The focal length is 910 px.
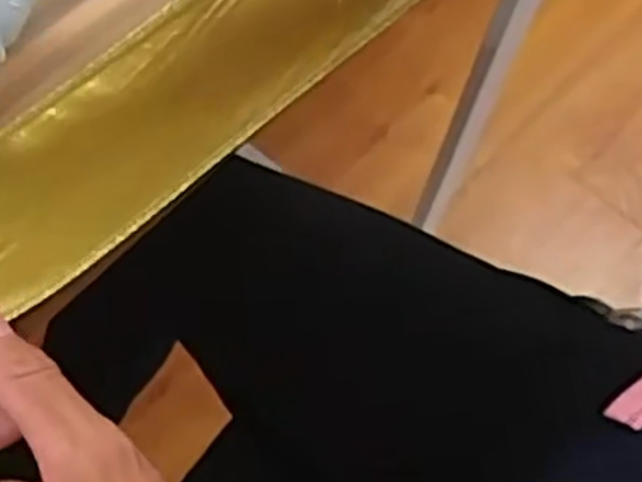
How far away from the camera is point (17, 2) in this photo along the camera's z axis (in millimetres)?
244

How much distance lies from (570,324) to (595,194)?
837mm

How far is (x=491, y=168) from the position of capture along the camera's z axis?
133.9cm

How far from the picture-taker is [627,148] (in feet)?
4.55

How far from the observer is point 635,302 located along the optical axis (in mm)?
1197

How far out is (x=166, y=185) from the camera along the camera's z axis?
302 mm

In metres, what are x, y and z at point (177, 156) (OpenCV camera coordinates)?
(-0.048, -0.028, 0.306)

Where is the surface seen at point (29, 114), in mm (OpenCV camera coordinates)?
(-101, -44, 305)

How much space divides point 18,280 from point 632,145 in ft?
4.03

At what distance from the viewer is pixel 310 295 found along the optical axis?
1.879 feet

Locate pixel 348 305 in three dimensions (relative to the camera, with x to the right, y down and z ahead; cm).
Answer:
(1.2, 3.7, 56.9)

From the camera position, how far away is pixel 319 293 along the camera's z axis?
57.3 cm

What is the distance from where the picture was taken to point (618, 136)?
1390 millimetres

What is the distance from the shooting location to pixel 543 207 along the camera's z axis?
1.30m
